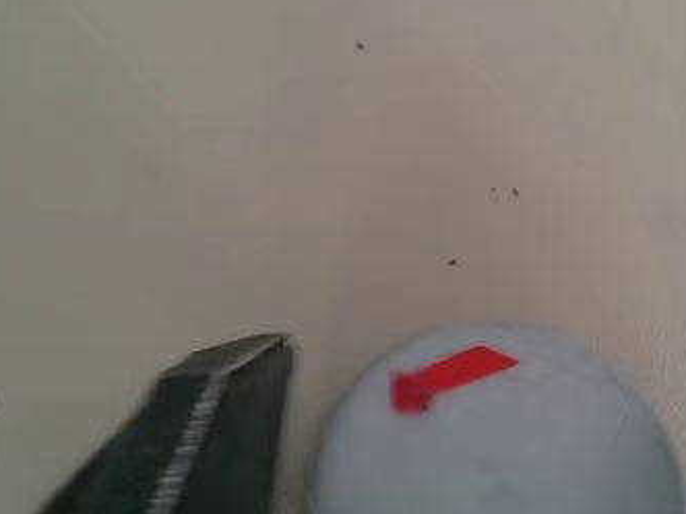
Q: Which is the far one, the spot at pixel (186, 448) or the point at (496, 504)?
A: the point at (496, 504)
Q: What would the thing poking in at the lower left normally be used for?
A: Gripping and picking things up
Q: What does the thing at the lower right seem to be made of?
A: Something smooth and hard, perhaps plastic
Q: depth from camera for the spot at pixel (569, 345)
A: 105 mm
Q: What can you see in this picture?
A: There is a dark gripper finger, a rounded whitish object with a red mark on it, and a pale surface with a few dark specks.
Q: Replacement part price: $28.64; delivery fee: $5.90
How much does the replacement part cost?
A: The replacement part costs $28.64.
